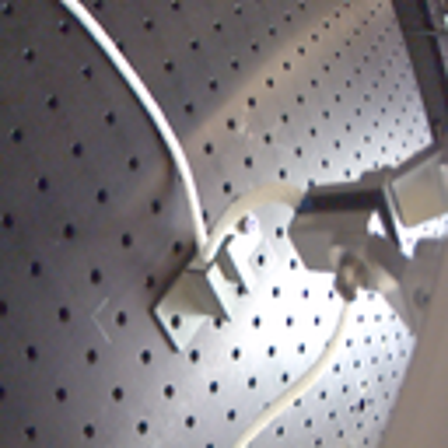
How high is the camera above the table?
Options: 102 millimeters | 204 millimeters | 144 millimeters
204 millimeters
